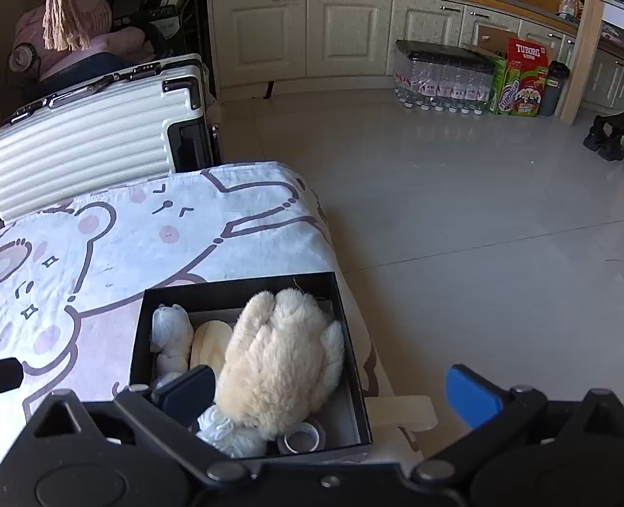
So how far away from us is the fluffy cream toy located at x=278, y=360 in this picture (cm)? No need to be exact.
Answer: approximately 28 cm
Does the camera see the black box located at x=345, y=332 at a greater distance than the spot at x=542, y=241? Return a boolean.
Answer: false
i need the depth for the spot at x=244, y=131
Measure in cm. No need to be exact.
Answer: approximately 114 cm
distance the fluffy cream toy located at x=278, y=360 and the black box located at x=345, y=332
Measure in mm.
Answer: approximately 68 mm
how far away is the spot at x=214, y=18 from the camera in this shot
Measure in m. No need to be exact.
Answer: approximately 1.09 m
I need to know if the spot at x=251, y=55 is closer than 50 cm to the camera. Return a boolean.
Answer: false
